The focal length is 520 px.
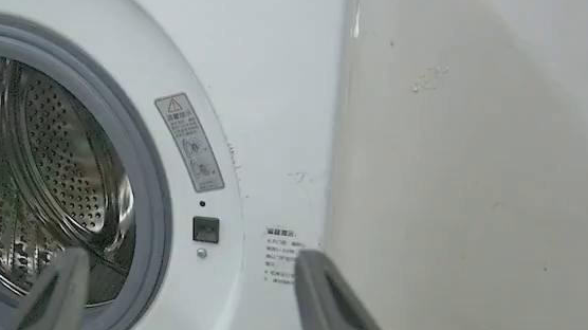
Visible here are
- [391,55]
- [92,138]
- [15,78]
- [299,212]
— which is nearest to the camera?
[299,212]

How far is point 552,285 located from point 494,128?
28.6cm

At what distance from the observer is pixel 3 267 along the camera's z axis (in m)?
0.58

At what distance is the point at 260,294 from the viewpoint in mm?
413

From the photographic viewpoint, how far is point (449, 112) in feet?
2.91

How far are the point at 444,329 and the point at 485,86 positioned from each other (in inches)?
16.75

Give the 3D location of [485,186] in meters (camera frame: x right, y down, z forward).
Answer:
(0.296, 0.038, 0.909)

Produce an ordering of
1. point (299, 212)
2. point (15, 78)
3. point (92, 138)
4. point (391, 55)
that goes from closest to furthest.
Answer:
point (299, 212) < point (15, 78) < point (92, 138) < point (391, 55)

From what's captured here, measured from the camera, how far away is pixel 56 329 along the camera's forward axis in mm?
81

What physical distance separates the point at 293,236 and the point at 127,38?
0.643 ft

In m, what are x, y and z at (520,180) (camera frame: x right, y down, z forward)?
(0.344, 0.028, 0.902)

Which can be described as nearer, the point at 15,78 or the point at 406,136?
the point at 15,78

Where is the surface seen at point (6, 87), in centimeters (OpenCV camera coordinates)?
(-36.4, -10.5, 61.8)

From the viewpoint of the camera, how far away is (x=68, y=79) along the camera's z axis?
0.40m

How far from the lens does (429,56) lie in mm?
868

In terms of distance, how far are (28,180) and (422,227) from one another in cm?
64.9

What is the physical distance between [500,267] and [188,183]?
0.69 m

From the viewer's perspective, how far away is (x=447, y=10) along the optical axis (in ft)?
2.79

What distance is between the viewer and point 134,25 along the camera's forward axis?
0.39m

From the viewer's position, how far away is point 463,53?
86.3 cm

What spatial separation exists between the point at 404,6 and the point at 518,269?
46.4 cm

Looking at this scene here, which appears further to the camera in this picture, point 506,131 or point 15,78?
point 506,131

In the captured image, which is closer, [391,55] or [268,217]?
[268,217]
